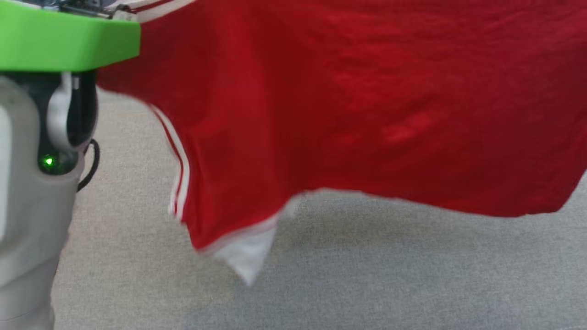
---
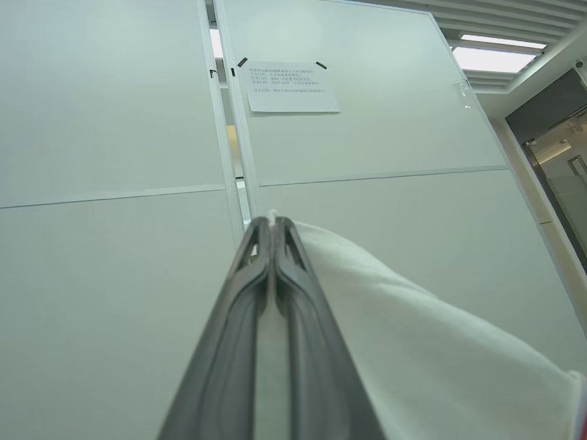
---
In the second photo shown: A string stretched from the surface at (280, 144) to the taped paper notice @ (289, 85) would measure 190 millimeters.
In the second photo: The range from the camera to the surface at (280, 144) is 711 millimeters.
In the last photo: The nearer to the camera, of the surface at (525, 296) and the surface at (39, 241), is the surface at (39, 241).
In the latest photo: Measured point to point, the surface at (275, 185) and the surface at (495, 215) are 605 millimeters apart.
